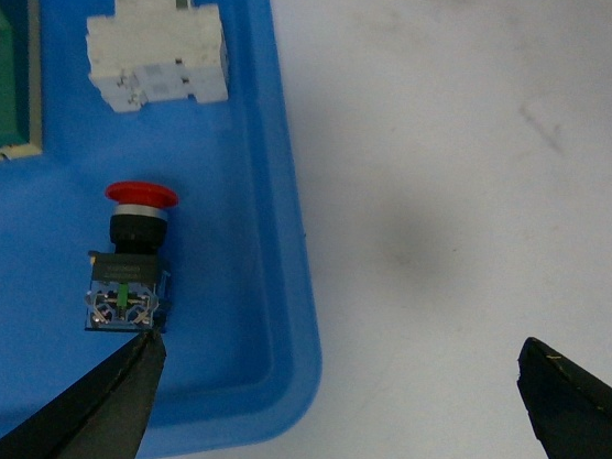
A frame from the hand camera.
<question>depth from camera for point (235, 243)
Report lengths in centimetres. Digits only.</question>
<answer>25.0</answer>
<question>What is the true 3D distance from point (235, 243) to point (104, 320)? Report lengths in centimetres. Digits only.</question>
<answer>8.0</answer>
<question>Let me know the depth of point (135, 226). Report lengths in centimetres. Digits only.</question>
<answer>21.8</answer>
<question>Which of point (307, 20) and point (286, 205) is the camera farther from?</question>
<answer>point (307, 20)</answer>
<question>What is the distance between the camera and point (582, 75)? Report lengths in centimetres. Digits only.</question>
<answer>30.3</answer>
